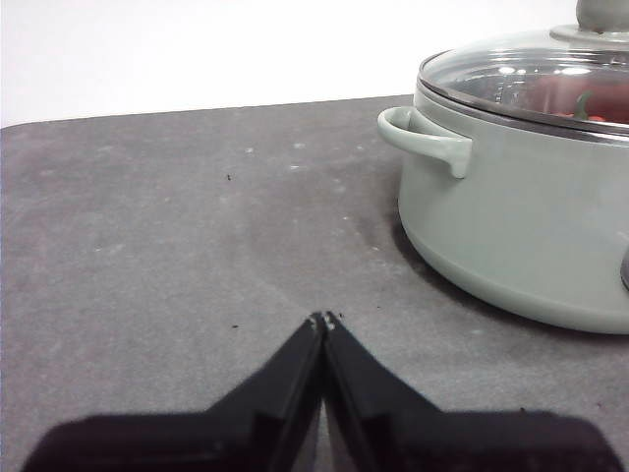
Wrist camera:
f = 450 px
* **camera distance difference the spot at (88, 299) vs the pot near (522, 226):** 7.7 cm
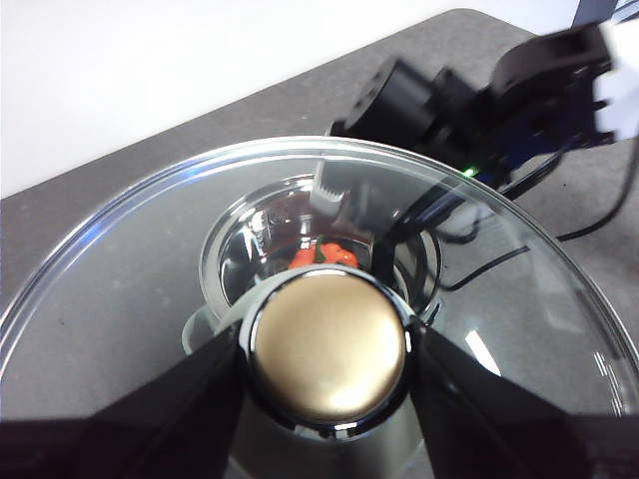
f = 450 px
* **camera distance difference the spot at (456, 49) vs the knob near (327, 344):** 87.9 cm
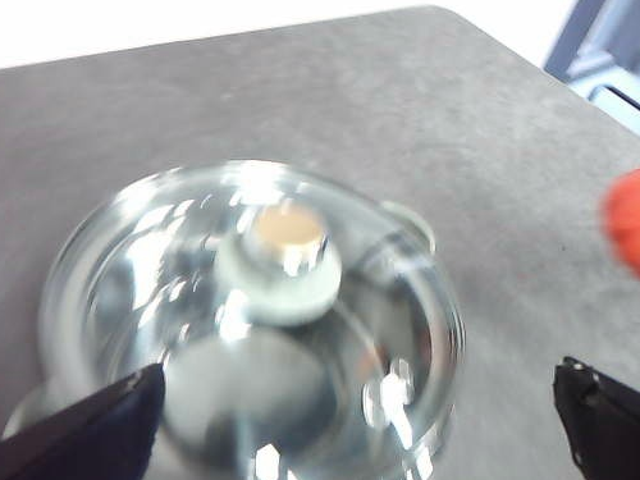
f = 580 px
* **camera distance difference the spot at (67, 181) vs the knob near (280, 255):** 27.6 cm
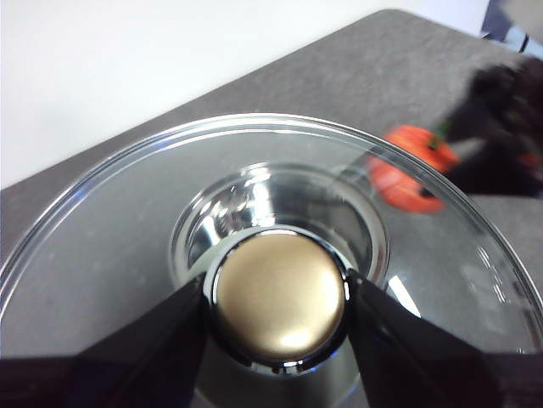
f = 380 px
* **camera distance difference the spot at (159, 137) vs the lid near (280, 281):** 8.1 cm
